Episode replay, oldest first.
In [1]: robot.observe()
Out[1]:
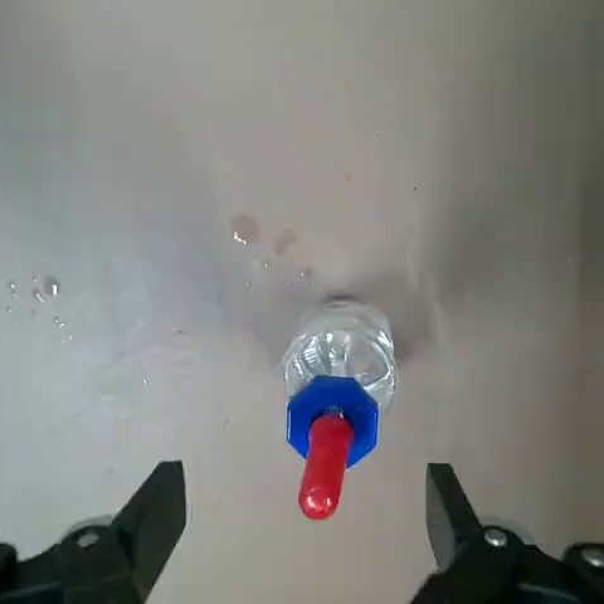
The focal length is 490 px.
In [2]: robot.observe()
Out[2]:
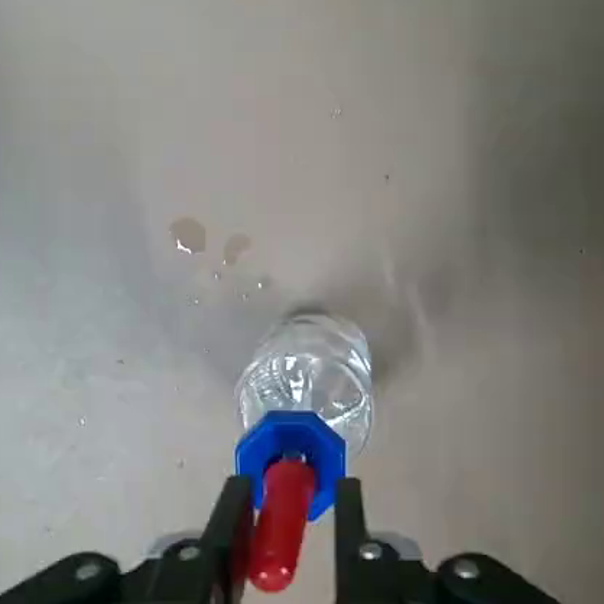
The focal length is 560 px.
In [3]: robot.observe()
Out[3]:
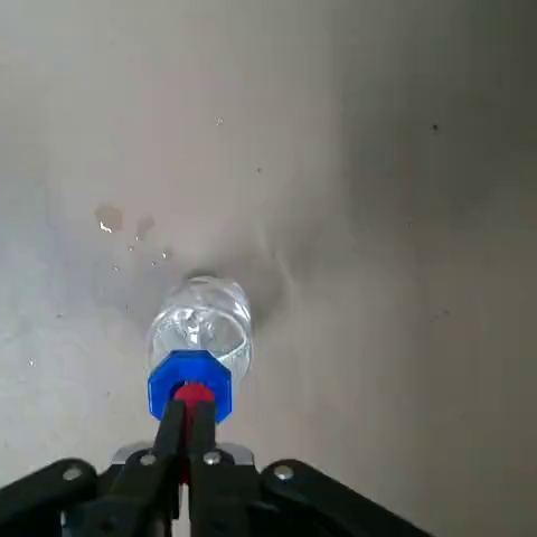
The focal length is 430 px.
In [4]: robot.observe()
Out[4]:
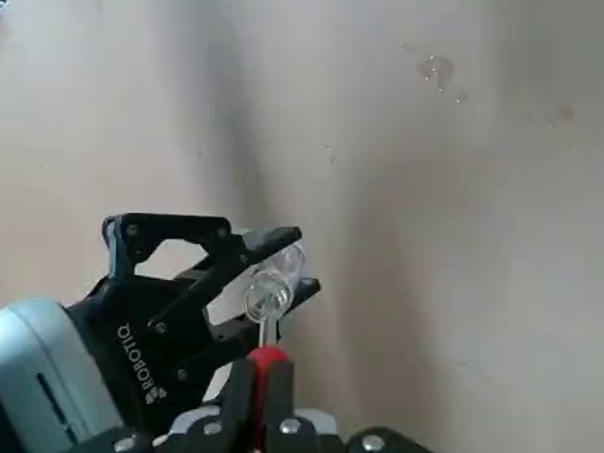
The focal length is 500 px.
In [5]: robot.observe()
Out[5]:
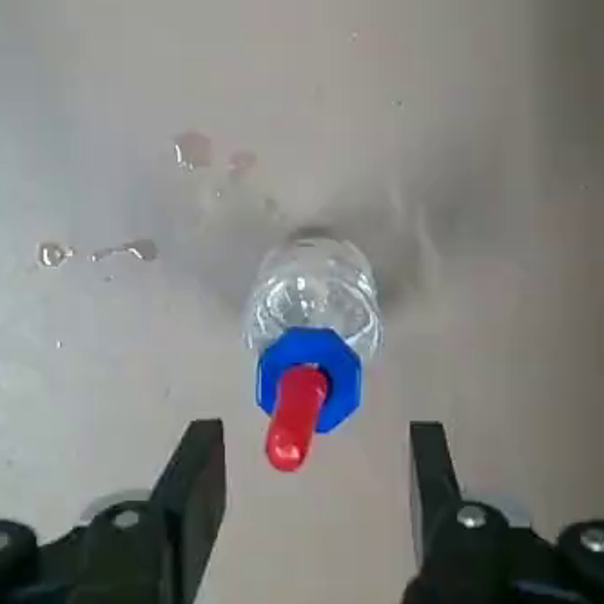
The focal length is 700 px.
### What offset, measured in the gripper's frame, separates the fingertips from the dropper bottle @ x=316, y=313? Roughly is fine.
7 mm left, 4 mm up and 100 mm forward to get there.

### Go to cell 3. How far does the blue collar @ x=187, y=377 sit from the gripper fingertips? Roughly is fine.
Roughly 21 mm.

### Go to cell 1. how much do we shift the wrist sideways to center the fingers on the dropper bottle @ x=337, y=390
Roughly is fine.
9 mm right.

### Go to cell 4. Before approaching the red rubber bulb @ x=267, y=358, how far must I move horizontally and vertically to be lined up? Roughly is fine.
Translate 1 mm right and 11 mm up.

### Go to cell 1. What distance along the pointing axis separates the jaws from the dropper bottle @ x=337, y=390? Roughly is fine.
Something like 29 mm.

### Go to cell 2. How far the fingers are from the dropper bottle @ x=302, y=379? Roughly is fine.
Roughly 57 mm.

